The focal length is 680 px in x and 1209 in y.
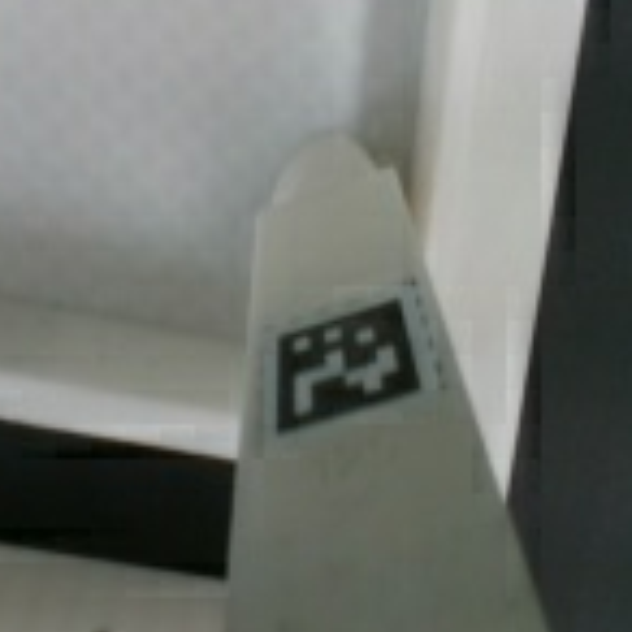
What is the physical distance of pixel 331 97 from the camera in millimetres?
172

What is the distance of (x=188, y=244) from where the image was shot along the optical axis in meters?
0.18

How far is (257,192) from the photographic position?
17.6 centimetres

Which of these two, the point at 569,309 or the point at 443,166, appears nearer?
the point at 443,166

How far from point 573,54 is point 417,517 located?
92mm

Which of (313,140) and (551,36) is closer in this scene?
(551,36)

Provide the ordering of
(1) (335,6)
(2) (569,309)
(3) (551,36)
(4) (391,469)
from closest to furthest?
(4) (391,469) → (3) (551,36) → (1) (335,6) → (2) (569,309)

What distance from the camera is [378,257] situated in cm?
12.4

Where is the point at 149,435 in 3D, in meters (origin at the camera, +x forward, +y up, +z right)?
(0.176, -0.017, -0.043)

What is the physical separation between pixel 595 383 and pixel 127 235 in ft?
0.43

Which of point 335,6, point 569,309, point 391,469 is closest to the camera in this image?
point 391,469

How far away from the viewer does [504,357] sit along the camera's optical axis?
0.16 metres

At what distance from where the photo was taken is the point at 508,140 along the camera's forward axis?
0.496 ft

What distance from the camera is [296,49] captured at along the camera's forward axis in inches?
6.67

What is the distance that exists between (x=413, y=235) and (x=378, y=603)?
0.202 ft

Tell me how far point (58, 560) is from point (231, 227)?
70mm

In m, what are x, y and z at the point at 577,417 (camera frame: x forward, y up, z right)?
(0.196, -0.016, 0.075)

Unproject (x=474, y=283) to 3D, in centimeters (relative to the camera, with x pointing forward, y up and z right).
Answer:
(15.7, 0.4, 3.6)

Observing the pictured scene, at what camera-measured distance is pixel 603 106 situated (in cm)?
17.8

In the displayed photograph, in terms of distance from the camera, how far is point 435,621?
2.71 inches

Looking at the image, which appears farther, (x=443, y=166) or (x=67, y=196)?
(x=67, y=196)

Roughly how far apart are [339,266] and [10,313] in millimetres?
98

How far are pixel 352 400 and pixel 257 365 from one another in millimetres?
20
